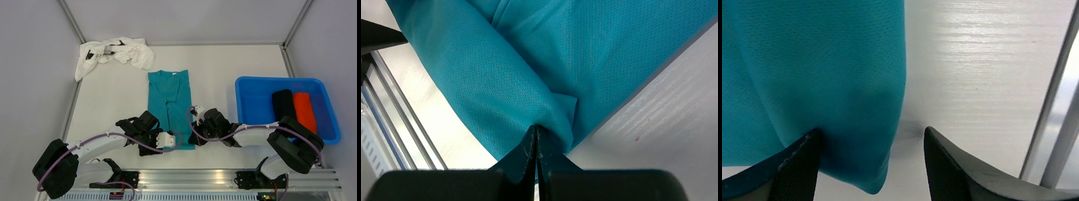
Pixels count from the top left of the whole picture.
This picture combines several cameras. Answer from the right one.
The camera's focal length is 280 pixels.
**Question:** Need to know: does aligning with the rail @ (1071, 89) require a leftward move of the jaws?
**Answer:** no

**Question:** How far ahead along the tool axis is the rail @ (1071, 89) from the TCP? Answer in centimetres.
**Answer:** 1.1

